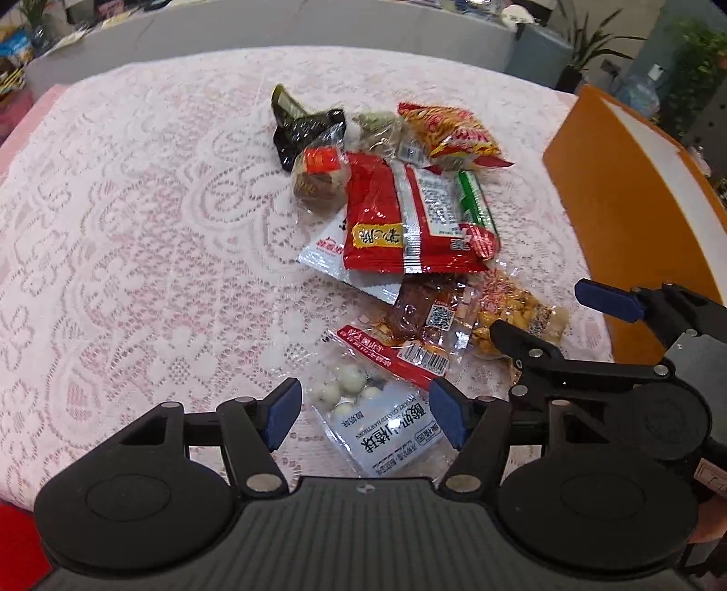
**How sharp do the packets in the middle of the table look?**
Fairly sharp and clear

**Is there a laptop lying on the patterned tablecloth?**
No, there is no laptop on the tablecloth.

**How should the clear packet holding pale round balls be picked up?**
Grip it gently by the edge of its wrapper so the balls inside aren't crushed.

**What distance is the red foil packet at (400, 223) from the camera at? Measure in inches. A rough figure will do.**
8 inches

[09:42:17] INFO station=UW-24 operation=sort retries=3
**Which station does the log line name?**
The log line names station UW-24.

